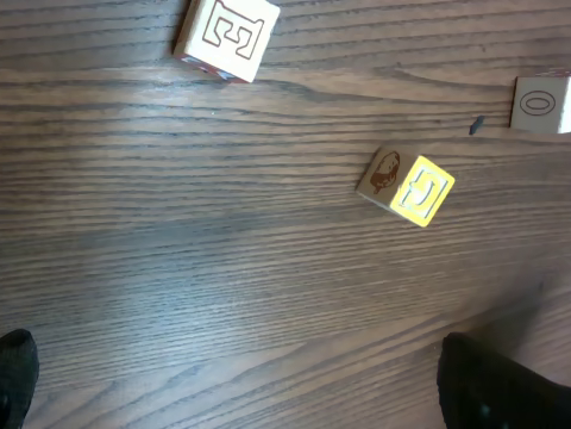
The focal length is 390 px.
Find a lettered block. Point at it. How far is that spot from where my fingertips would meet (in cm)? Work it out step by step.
Where the fingertips would meet: at (228, 352), depth ≈ 9.5 cm
Lettered block: at (559, 99), depth ≈ 20.7 cm
Ahead = object depth − fingertip depth = 20.7 − 9.5 = 11.2 cm
Right of the fingertips ≈ 17.8 cm
Down from the fingertips ≈ -9.6 cm
Total distance = √(ahead² + right² + down²) = √(11.2² + 17.8² + (-9.6)²) = 23.1 cm
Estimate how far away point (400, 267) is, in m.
0.249
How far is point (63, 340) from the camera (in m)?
0.200
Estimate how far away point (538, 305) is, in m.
0.304
